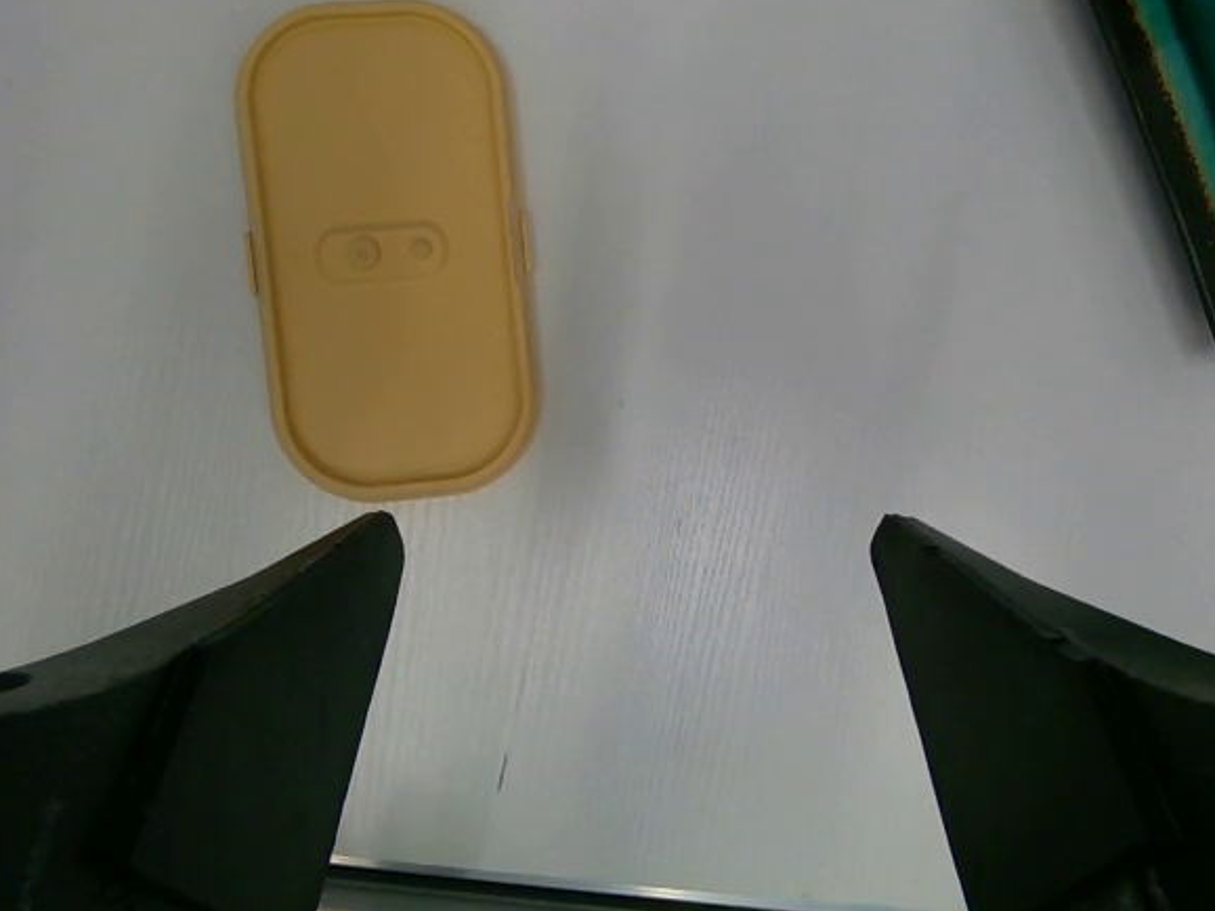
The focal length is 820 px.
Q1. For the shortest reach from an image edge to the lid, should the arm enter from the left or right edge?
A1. left

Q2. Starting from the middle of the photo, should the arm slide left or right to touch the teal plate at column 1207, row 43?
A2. right

